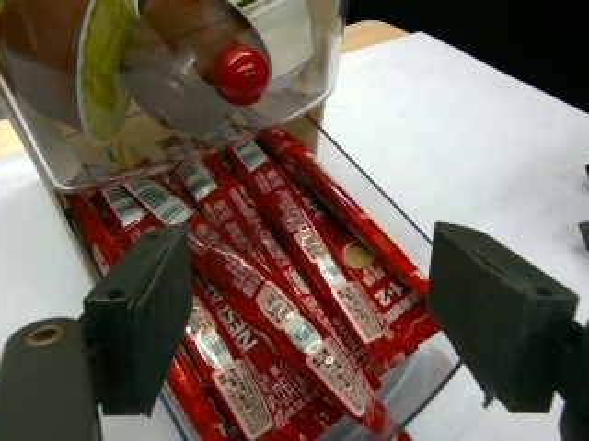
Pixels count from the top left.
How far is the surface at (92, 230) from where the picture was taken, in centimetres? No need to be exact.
15 cm.

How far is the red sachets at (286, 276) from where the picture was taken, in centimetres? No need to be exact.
16 cm.

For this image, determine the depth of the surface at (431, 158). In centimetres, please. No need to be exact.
32 cm.

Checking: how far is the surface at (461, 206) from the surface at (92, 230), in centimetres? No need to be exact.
24 cm.

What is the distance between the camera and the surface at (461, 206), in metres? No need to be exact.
0.29 m.

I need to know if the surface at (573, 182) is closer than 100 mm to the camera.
No.

